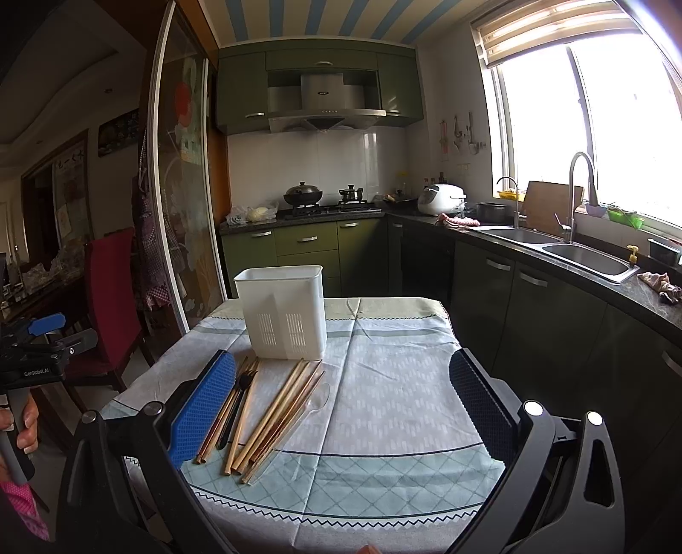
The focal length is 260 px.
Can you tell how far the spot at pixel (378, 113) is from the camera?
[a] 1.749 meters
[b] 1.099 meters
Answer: a
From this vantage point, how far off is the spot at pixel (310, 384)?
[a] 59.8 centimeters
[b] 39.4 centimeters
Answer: b
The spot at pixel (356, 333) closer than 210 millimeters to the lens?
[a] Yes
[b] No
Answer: b
